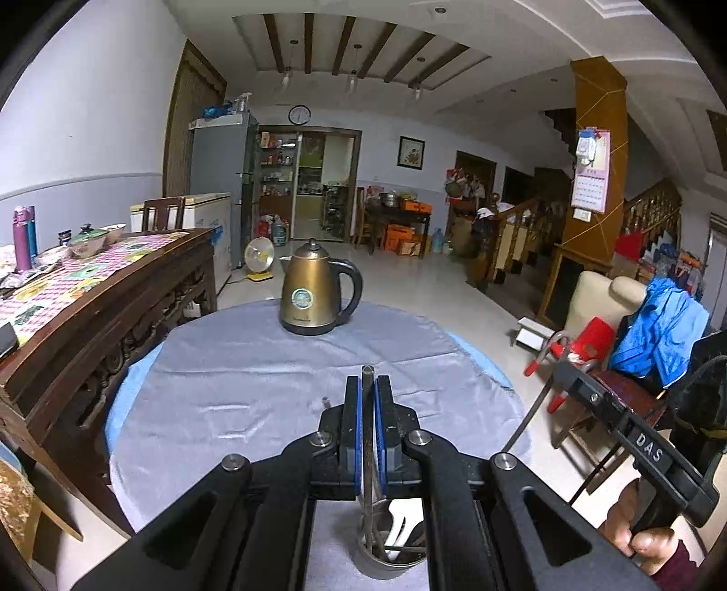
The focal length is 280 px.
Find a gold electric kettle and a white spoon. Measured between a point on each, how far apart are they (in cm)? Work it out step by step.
Gold electric kettle: pixel (314, 291), depth ~ 67.0 cm
White spoon: pixel (404, 527), depth ~ 21.9 cm
Difference in the image plane ~ 31.3 cm
Depth difference = 67.0 - 21.9 = 45.1 cm
Total distance = sqrt(difference in the image plane**2 + depth difference**2) = sqrt(31.3**2 + 45.1**2) = 54.9 cm
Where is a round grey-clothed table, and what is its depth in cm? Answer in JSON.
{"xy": [255, 372], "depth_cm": 53.8}
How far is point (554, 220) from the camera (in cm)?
297.1
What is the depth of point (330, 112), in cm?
378.7
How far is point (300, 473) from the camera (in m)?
0.064
